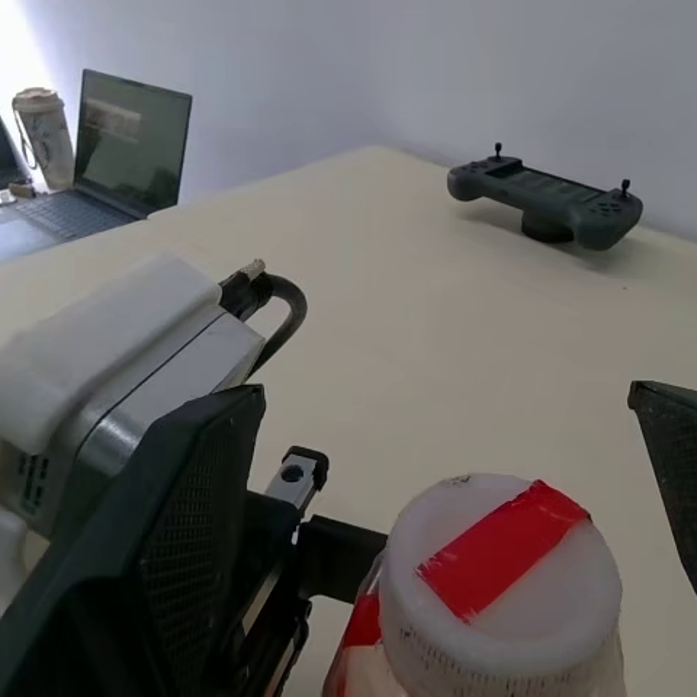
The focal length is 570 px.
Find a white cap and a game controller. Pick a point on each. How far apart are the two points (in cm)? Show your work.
White cap: pixel (545, 639), depth ≈ 8.3 cm
Game controller: pixel (564, 211), depth ≈ 57.6 cm
Offset across the image ≈ 23.6 cm
Depth offset = 57.6 - 8.3 = 49.3 cm
Total distance = √(offset across the image² + depth offset²) = √(23.6² + 49.3²) = 54.7 cm
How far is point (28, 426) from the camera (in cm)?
9.7
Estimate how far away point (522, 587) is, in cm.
8.9
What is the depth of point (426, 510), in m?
0.101
